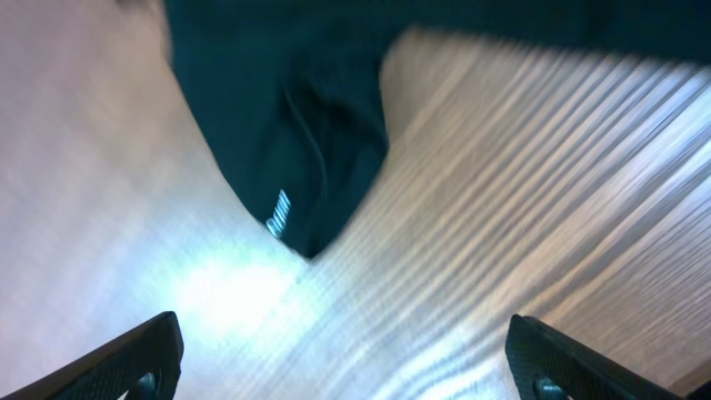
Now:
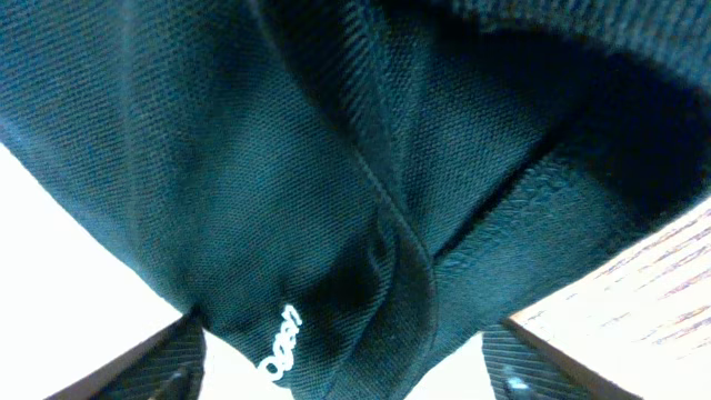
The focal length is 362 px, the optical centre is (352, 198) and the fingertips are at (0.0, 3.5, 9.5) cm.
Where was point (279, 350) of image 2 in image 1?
[275, 215]
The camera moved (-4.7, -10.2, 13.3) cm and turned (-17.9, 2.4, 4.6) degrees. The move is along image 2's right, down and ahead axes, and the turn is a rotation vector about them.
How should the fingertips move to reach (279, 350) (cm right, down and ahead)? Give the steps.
Same point in image 1: (275, 215)
Lens distortion: small
Without the rotation = (275, 215) rotated by (17.9, -2.4, -4.6) degrees = (253, 106)
Parallax in y = 106 - 350 = -244 px
Pixels from centre = 106 - 198 = -92 px
Depth = (focal length × move down - pixels from centre × move ahead) / parallax = (362 × (-10.2) - (-92) × 13.3) / (-244) = (-3692.4 - (-1223.6)) / (-244) = -2468.8 / (-244) = 10.1 cm
Right of the camera = (x - centre x) × depth / focal length = (279 - 352) × 10.1 / 362 = -2.0 cm
Down from the camera = (y - centre y) × depth / focal length = (350 - 198) × 10.1 / 362 = 4.2 cm
From the fingertips = (right, down, depth) - fingertips = (-2.0, 4.2, 10.1) - (0.0, 3.5, 9.5) = (-2.0, 0.7, 0.6) cm
Would closing now pinch that exact spot? maybe
